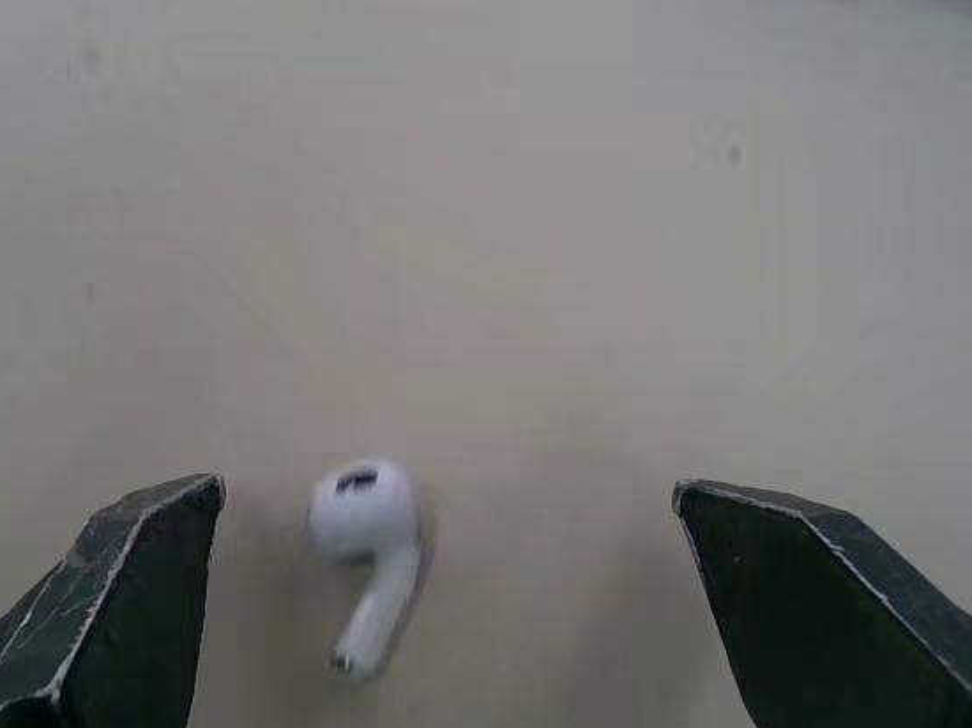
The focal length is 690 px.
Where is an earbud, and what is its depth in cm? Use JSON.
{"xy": [364, 550], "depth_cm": 10.1}
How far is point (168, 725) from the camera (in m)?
0.075
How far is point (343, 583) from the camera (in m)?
0.106
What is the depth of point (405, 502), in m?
0.103
